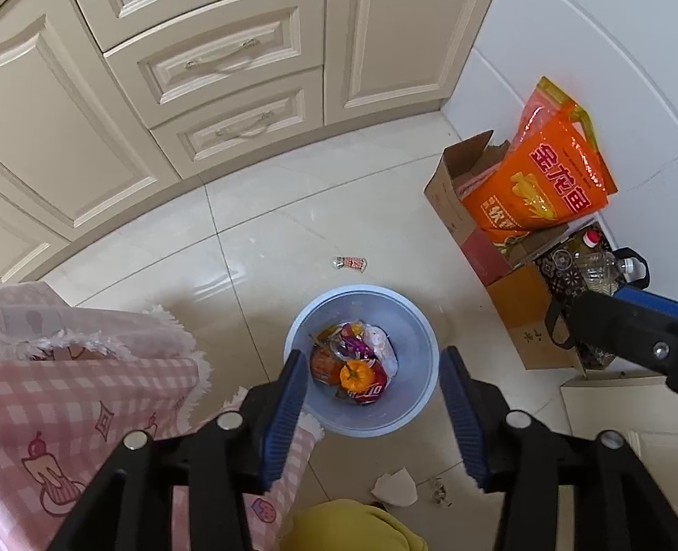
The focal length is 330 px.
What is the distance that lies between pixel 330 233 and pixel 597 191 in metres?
0.64

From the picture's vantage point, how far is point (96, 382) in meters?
0.19

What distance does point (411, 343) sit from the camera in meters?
0.63

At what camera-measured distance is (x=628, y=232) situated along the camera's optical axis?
48.2cm

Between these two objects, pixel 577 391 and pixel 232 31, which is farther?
pixel 577 391

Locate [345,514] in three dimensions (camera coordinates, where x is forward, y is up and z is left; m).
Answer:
(0.267, -0.237, 0.000)

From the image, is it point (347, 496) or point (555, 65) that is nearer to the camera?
point (555, 65)

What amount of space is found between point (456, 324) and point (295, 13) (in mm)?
788

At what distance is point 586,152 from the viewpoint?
1.616ft

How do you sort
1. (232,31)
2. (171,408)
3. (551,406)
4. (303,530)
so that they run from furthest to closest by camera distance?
(551,406) → (232,31) → (171,408) → (303,530)

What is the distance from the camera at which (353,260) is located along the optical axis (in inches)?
32.72

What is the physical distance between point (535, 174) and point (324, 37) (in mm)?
524

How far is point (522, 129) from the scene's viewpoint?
1.896 ft

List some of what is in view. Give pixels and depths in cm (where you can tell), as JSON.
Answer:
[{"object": "light blue bin", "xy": [425, 328], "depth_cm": 52.1}, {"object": "small wrapper", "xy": [350, 263], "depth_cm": 82.9}, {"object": "orange fruit", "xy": [357, 375], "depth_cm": 69.0}, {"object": "pink checked cloth", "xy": [46, 398]}, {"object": "orange bag", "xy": [546, 172], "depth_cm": 56.9}]

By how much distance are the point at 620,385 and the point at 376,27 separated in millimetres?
956

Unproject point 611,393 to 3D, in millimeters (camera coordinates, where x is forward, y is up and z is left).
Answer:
(541, -280, -623)

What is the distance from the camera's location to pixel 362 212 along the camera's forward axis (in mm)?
865

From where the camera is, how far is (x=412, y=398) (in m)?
0.54
